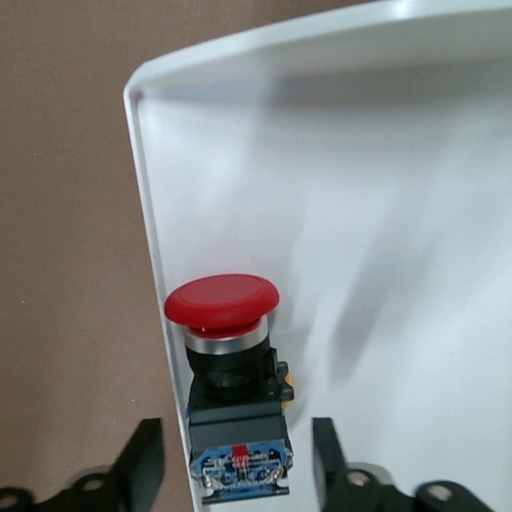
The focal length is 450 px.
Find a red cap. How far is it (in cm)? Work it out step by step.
Position in the image: (220, 307)
Edge pixels: (165, 306), (274, 306)
Size in pixels = 274 - 165 = 109 px
Real size ≈ 3.6 cm
Distance from the camera = focal length × real size / size in pixels = 450 × 3.6 / 109 = 14.9 cm
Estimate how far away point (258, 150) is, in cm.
15.5
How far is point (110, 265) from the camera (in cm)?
31.7
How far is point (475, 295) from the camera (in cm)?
18.0
